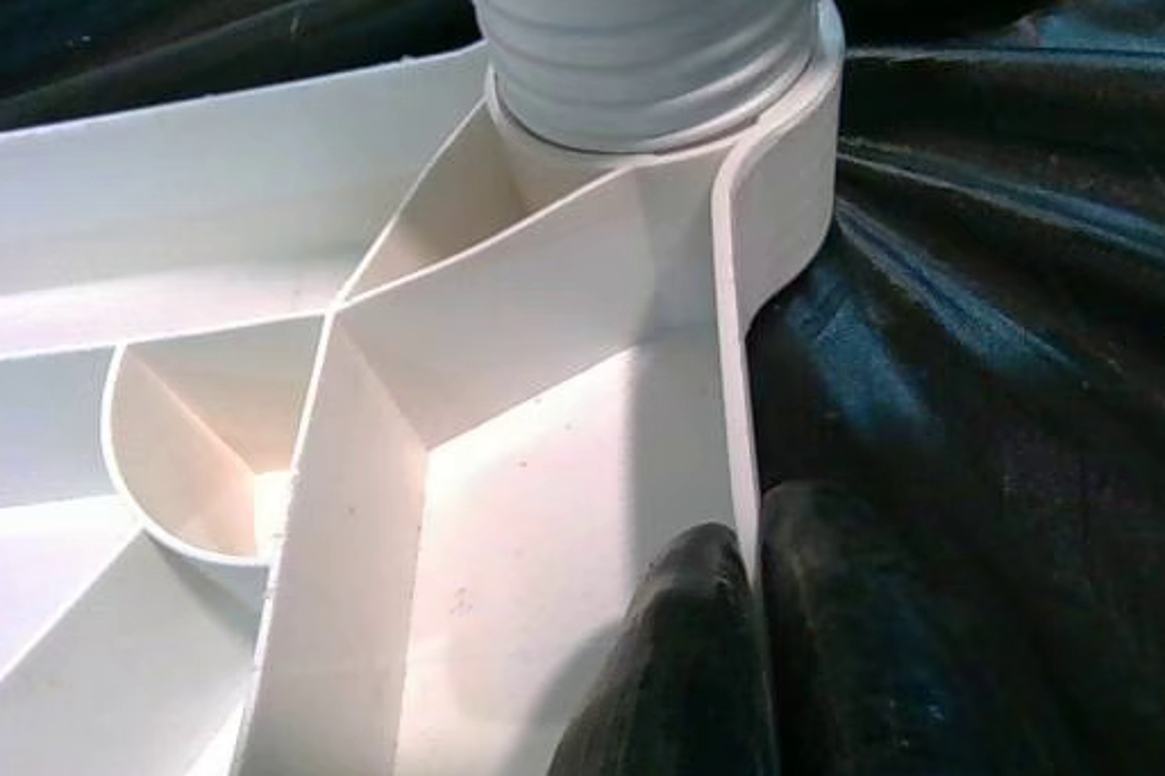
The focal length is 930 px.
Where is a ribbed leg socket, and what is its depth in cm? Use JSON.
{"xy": [643, 14], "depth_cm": 11.2}
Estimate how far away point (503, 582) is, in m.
0.139
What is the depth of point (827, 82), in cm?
13.6
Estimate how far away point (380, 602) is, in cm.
13.3
